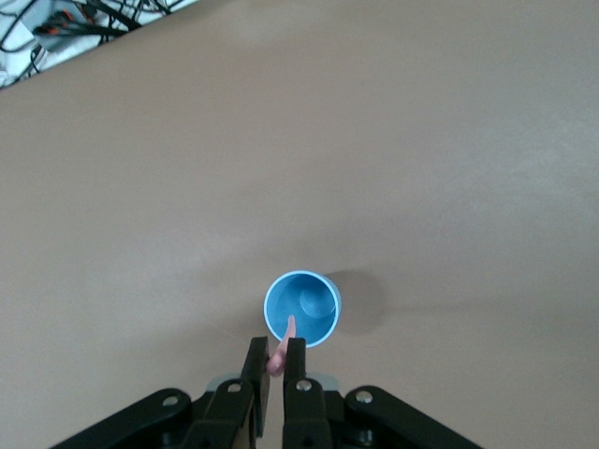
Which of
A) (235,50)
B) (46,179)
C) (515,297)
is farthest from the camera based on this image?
(46,179)

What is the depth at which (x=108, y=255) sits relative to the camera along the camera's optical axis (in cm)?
56.0

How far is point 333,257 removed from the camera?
47.6cm

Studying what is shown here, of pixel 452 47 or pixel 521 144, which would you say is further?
pixel 452 47

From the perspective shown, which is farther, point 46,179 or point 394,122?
point 46,179

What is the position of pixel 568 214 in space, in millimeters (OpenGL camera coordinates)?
(309, 13, -416)

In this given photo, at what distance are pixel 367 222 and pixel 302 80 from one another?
0.220 metres

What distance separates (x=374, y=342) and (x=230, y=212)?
0.262 m

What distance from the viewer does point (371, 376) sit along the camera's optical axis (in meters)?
0.452

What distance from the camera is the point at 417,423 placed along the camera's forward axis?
0.316 ft

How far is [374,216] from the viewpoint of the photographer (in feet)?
1.535

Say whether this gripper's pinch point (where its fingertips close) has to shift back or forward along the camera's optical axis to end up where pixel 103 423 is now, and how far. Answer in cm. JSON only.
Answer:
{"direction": "back", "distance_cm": 6.4}

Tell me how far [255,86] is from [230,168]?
12.6cm

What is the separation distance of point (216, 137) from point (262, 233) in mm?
160

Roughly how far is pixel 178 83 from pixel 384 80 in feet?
1.021

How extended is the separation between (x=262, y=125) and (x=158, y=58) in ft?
0.711

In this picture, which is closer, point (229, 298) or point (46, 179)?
point (229, 298)

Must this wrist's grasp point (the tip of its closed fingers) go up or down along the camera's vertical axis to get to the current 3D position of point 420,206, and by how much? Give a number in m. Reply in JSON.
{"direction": "up", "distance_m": 0.085}

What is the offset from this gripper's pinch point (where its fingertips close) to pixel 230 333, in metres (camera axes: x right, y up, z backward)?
(-0.088, -0.089, -0.336)

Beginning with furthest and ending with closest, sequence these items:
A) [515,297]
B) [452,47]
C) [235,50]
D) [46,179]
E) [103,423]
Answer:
[46,179]
[235,50]
[452,47]
[515,297]
[103,423]

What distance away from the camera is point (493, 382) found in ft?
1.373

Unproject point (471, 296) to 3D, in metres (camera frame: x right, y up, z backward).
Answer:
(0.203, -0.085, -0.433)

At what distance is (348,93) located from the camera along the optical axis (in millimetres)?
491

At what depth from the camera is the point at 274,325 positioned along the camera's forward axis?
389mm

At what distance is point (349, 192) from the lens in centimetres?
47.9

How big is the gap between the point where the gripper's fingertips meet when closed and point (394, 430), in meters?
0.078

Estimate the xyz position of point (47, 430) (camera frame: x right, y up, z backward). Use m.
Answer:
(-0.395, -0.318, -0.558)
